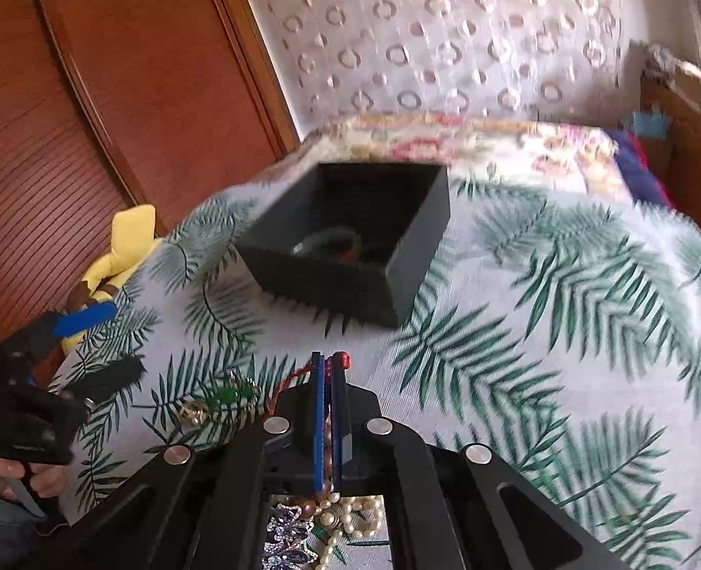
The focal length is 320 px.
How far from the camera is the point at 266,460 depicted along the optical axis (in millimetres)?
66

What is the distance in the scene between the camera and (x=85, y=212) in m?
0.638

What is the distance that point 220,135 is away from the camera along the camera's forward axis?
3.361 feet

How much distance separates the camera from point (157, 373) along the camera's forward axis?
0.229 meters

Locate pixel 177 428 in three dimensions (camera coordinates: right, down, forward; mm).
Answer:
(-123, 105, 186)

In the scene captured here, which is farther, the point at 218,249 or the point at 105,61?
the point at 105,61

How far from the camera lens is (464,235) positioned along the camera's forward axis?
25.1 cm

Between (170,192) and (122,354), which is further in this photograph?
(170,192)

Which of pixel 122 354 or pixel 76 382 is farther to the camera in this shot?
pixel 122 354

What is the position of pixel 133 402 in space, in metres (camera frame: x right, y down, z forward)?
(-0.184, 0.102, 0.211)

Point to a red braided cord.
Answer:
(345, 360)

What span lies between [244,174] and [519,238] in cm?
117.7

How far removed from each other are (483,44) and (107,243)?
2060 millimetres

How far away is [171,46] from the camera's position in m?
0.715

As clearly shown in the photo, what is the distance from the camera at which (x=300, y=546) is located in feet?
0.362

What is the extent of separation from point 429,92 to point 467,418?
6.761ft

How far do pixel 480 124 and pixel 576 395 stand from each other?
50.82 inches

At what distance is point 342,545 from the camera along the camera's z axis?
0.118 metres
